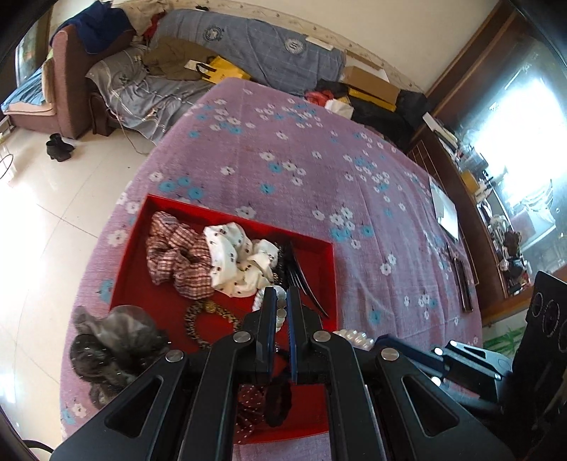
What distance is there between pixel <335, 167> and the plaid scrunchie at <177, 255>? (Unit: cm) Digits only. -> 36.3
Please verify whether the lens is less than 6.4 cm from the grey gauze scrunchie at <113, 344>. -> no
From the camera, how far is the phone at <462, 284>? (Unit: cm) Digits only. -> 44.7
